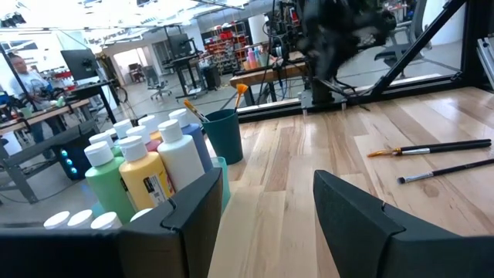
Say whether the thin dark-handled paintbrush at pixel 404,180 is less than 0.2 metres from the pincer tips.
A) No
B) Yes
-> A
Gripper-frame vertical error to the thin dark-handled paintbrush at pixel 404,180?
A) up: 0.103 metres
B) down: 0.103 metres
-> B
